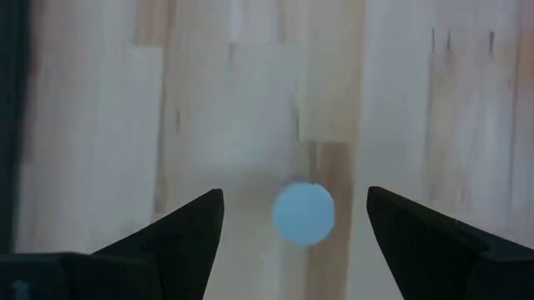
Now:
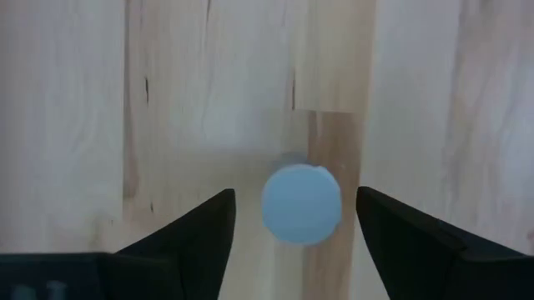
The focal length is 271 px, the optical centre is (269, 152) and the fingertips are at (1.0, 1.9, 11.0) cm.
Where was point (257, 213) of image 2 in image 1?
[266, 223]
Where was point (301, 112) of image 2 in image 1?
[304, 142]
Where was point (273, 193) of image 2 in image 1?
[280, 205]
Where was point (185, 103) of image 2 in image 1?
[208, 133]
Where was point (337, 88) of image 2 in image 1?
[332, 123]
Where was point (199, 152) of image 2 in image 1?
[218, 172]
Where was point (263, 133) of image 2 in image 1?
[271, 158]
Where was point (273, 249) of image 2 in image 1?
[279, 248]
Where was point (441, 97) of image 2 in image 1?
[418, 131]
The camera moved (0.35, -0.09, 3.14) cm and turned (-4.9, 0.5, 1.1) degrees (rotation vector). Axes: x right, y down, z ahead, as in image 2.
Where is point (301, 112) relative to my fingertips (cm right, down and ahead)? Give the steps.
Match in image 1: (304, 142)
Lens distortion: small
Without the rotation = (304, 142) rotated by (4.9, -0.5, -1.1) degrees = (301, 118)
Disparity in y = 118 − 112 = 6 px, too small to triangulate
Depth by eye ≈ 14.6 cm
Right of the camera = (x − centre x) × depth ÷ focal length = (301 − 269) × 14.6 ÷ 271 = 1.7 cm
Down from the camera = (y − centre y) × depth ÷ focal length = (112 − 152) × 14.6 ÷ 271 = -2.2 cm
From the fingertips = (right, down, depth) − fingertips = (1.7, -2.2, 14.6) − (1.0, 1.9, 11.0) = (0.7, -4.1, 3.6) cm
Is that point where the fingertips would close? no
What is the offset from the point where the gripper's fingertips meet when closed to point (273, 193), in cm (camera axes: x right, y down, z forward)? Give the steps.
Match in image 1: (280, 205)
Lens distortion: small
Without the rotation = (280, 205) rotated by (4.9, -0.5, -1.1) degrees = (278, 181)
Disparity in y = 181 − 193 = -12 px
Pixels from centre = 181 − 152 = 29 px
Depth = (focal length × move down − pixels from centre × move ahead) ÷ disparity = (271 × (-0.09) − 29 × 3.14) ÷ (-12) = (-24.39 − 91.06) ÷ (-12) = -115.45 ÷ (-12) = 9.6 cm
Right of the camera = (x − centre x) × depth ÷ focal length = (273 − 269) × 9.6 ÷ 271 = 0.1 cm
Down from the camera = (y − centre y) × depth ÷ focal length = (193 − 152) × 9.6 ÷ 271 = 1.5 cm
From the fingertips = (right, down, depth) − fingertips = (0.1, 1.5, 9.6) − (1.0, 1.9, 11.0) = (-0.9, -0.4, -1.4) cm
Is that point where the fingertips would close? yes
